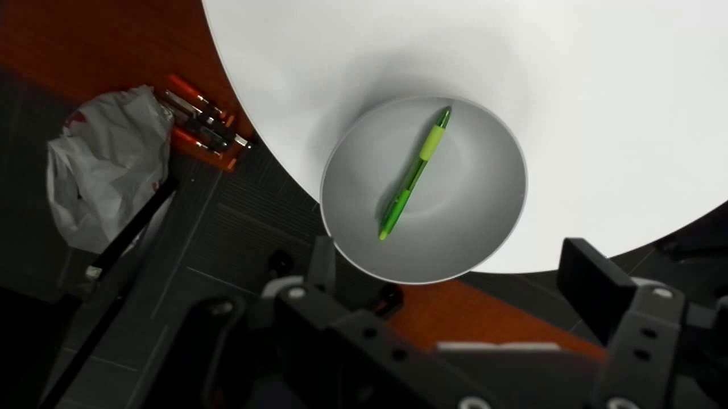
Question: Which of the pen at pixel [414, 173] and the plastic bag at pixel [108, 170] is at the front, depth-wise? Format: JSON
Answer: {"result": "pen"}

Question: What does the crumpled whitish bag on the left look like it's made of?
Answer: It looks like thin plastic.

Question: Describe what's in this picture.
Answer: A wrist-camera view looks down past dark gripper fingers at a grey bowl holding a green pen at the edge of a white table, with a crumpled bag and some red-handled tools on the left.

